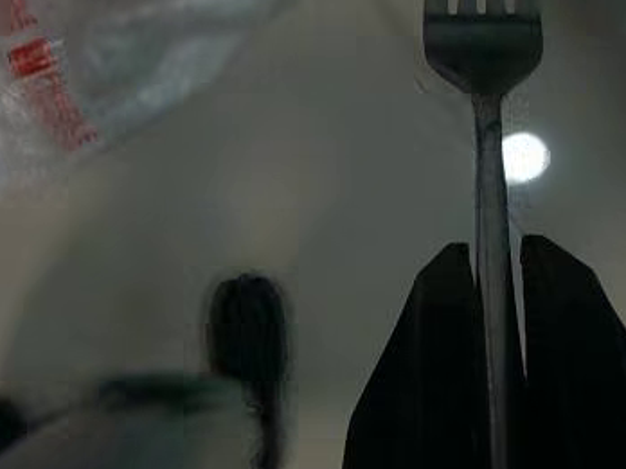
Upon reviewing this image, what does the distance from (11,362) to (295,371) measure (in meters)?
0.247

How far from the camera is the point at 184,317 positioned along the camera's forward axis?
2.246ft

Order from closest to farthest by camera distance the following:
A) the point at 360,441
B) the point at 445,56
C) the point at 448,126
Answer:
the point at 360,441
the point at 445,56
the point at 448,126

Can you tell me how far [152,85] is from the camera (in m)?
0.644

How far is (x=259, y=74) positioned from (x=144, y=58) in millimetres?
100

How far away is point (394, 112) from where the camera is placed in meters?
0.677

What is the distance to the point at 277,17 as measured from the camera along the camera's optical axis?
2.190 ft

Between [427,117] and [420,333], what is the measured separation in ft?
2.029

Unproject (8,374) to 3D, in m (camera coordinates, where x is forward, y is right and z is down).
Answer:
(0.685, -0.263, 0.121)

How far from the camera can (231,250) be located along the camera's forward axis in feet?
2.235

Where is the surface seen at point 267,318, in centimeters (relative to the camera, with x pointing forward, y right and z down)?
(65.8, -3.8, 7.3)

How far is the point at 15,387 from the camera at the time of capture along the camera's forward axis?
68.6 cm

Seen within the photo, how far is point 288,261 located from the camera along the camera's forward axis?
2.253 ft

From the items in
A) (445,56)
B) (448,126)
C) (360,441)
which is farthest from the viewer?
(448,126)

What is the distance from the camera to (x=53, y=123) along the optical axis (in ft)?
2.086

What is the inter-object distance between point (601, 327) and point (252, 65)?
0.612 m

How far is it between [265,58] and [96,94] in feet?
0.486

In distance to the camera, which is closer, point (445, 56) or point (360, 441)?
point (360, 441)

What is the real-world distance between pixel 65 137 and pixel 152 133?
70mm

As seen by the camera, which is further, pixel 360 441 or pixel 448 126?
pixel 448 126

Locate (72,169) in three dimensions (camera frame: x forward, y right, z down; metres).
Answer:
(0.651, -0.203, -0.057)

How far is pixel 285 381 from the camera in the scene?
2.272 ft
